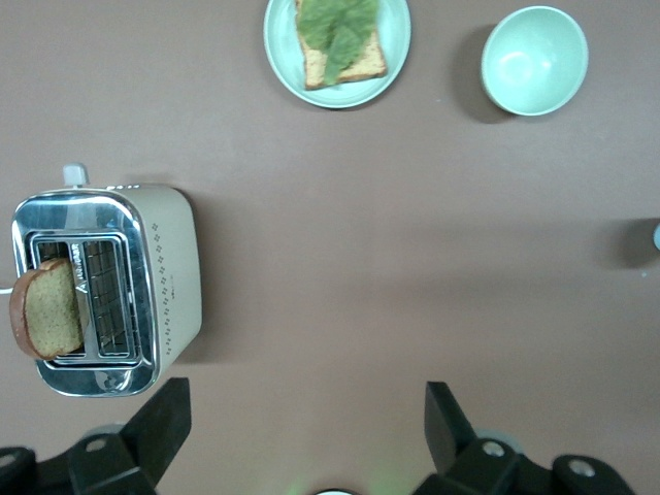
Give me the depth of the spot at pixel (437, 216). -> 61.1 cm
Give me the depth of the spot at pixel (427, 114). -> 58.4 cm
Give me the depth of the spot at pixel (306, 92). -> 56.7 cm
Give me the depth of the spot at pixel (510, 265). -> 62.4 cm
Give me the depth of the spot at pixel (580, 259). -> 62.0 cm
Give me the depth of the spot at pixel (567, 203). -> 60.5 cm
